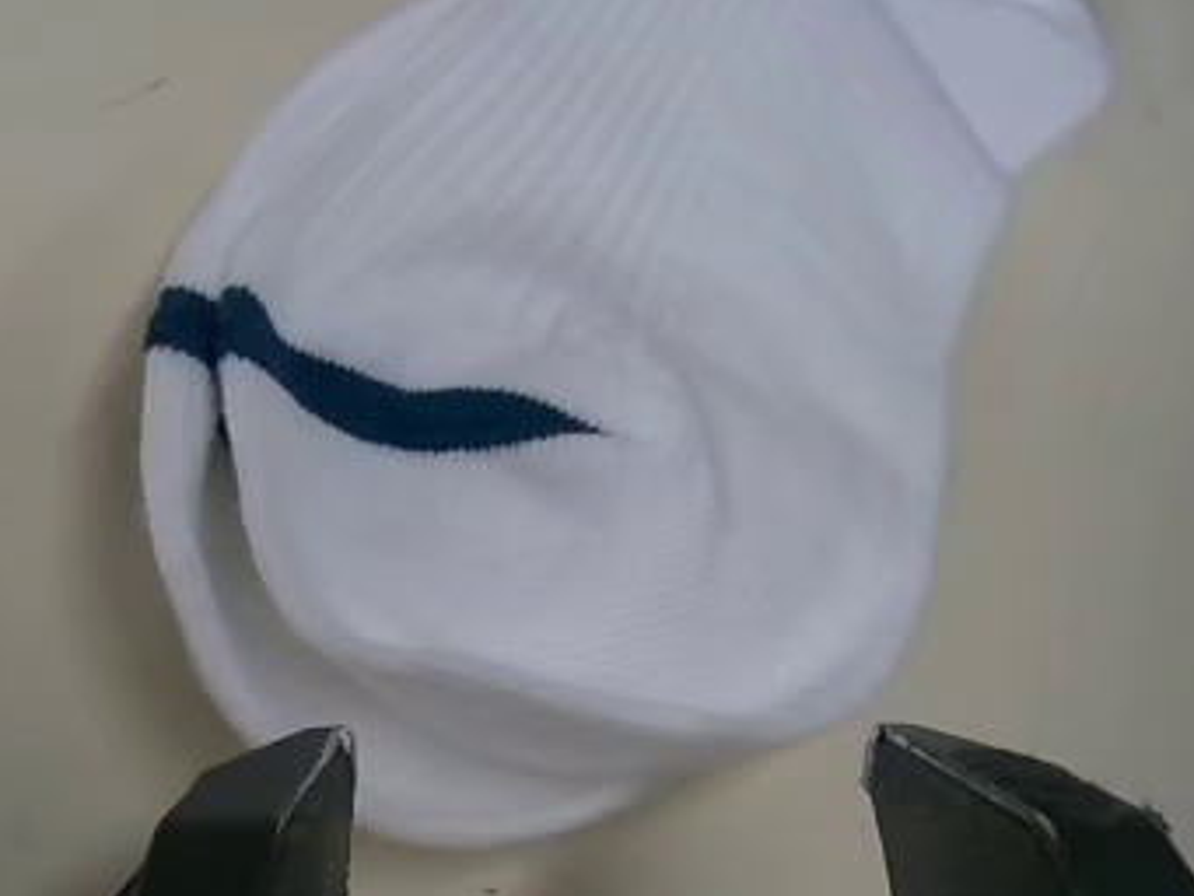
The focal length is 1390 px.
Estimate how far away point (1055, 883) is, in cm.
7.1
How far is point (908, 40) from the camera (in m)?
0.224
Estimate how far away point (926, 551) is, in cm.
15.8
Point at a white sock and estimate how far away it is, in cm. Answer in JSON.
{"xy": [554, 323], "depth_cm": 14.4}
